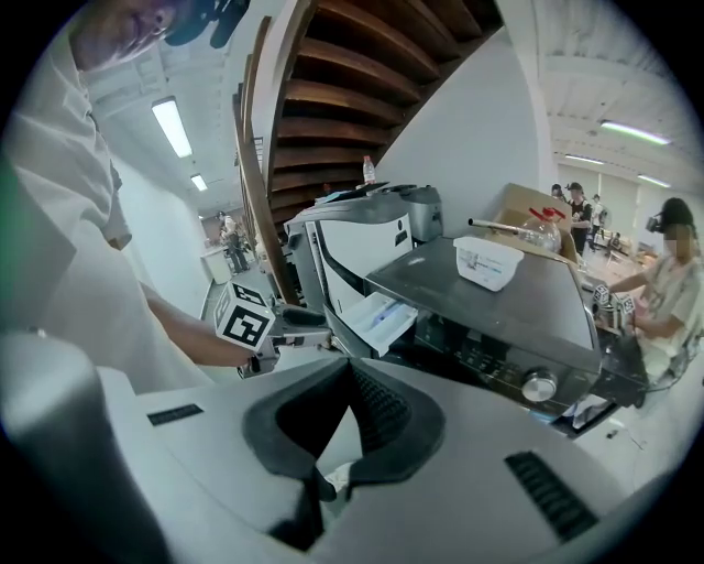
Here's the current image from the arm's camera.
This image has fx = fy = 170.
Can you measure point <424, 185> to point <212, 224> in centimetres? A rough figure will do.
412
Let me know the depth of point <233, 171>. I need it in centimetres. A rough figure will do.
290
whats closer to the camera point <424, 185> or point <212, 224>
point <424, 185>
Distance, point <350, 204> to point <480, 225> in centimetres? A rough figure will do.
67
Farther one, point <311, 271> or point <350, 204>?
point <311, 271>
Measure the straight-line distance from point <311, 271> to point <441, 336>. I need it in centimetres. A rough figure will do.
78
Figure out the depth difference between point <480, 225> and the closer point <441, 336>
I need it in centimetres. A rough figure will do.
39
